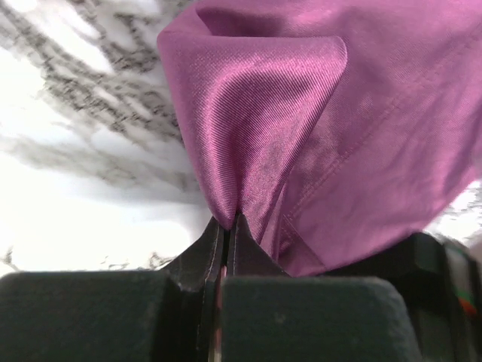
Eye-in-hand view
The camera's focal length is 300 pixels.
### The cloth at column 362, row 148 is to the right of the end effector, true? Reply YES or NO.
YES

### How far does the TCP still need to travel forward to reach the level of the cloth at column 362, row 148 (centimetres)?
Approx. 4.3 cm

